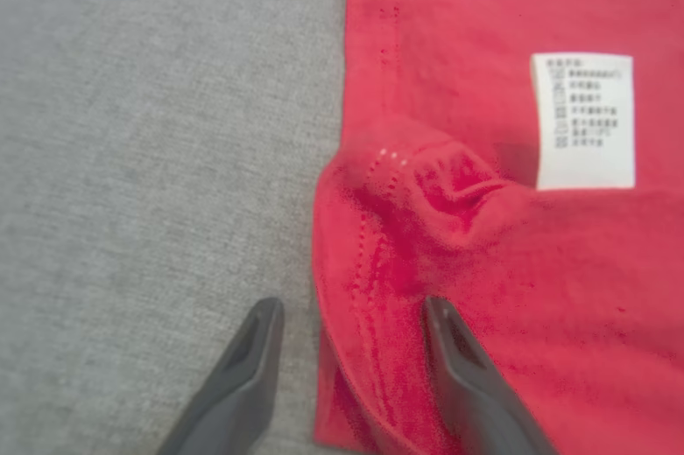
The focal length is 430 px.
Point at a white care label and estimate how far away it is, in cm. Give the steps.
Location: (581, 79)
Opposite edges: (582, 52), (584, 187)
Apparent size = √((584 − 582)² + (187 − 52)²) = 135 px
Physical size ≈ 3.3 cm
Distance from the camera = focal length × physical size ÷ apparent size = 430 × 3.3 ÷ 135 = 10.5 cm
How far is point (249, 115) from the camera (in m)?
0.12
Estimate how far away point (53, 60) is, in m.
0.12
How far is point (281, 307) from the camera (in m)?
0.10
